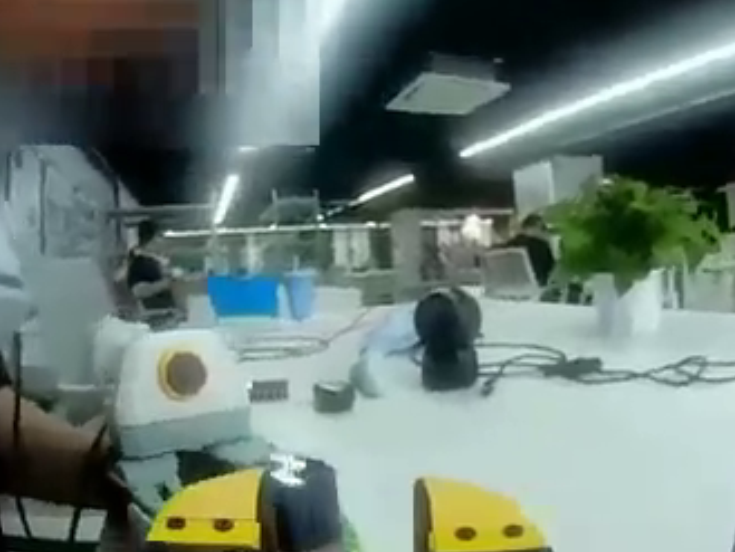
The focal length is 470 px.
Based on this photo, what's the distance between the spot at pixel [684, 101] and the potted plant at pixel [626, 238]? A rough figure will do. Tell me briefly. approx 408 cm
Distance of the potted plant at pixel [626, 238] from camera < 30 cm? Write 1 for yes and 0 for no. 0
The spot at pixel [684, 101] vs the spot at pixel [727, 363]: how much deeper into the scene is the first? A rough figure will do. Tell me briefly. Estimated 300 cm.
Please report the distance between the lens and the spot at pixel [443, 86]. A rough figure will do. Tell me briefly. Its depth is about 376 cm.
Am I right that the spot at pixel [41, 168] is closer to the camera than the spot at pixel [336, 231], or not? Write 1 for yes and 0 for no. 1
